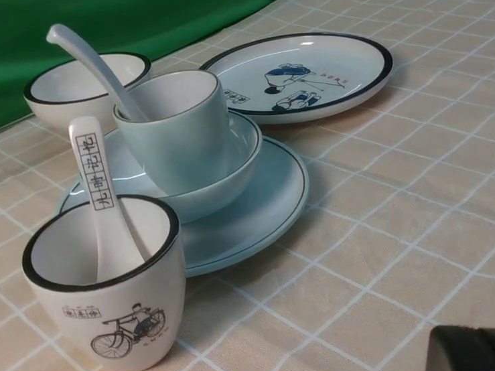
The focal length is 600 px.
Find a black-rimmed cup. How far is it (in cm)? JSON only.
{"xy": [117, 315], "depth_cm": 27.8}
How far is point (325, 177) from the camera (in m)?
0.454
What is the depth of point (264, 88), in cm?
59.1
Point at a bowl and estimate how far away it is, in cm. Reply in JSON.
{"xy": [57, 104], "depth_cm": 49.9}
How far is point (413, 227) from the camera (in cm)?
39.2
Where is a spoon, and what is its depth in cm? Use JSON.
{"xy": [63, 36], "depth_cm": 36.2}
